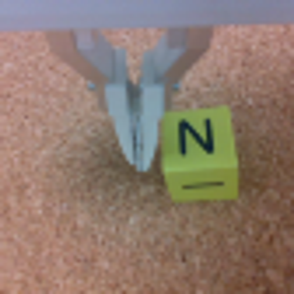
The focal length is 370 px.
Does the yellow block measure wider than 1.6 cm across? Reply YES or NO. YES
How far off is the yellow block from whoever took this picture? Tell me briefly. Somewhere near 16.9 cm.
